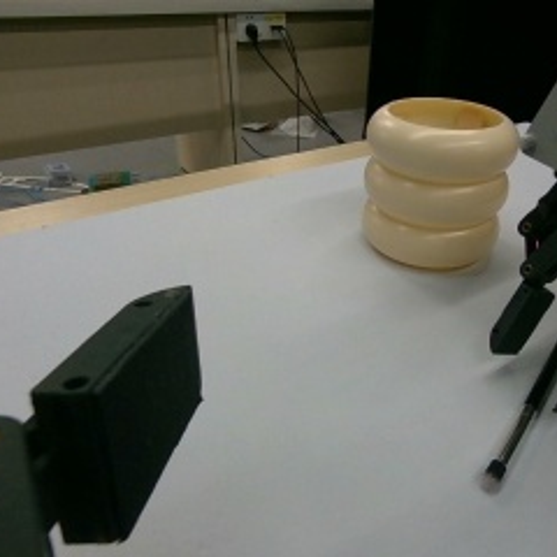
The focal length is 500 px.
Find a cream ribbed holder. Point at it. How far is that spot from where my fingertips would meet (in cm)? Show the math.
Where the fingertips would meet: pixel (393, 307), depth ≈ 11.2 cm
Cream ribbed holder: pixel (442, 140), depth ≈ 30.3 cm
Forward = object depth - fingertip depth = 30.3 - 11.2 = 19.1 cm
Right of the fingertips ≈ 4.8 cm
Down from the fingertips ≈ -8.9 cm
Total distance = sqrt(forward^2 + right^2 + down^2) = sqrt(19.1^2 + 4.8^2 + (-8.9)^2) = 21.6 cm
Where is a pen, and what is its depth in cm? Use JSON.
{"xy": [537, 395], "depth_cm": 25.3}
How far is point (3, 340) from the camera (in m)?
0.274
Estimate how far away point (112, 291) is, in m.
0.318
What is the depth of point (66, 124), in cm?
140.3
